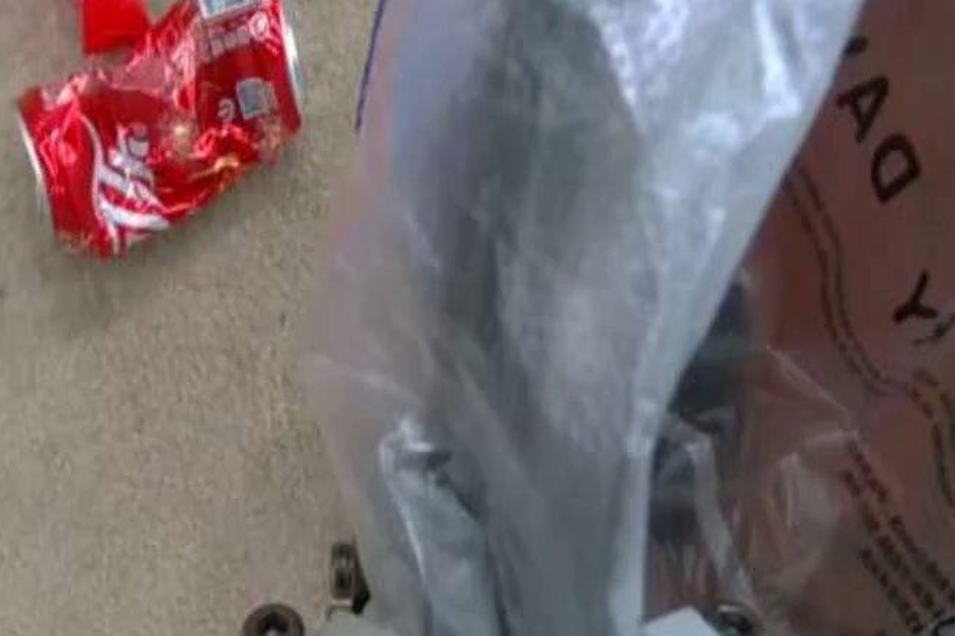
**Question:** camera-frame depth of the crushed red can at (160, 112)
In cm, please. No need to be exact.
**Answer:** From where the picture was taken, the crushed red can at (160, 112) is about 33 cm away.

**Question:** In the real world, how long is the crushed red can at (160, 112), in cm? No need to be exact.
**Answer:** Lengthwise, the crushed red can at (160, 112) comes in at around 13 cm.

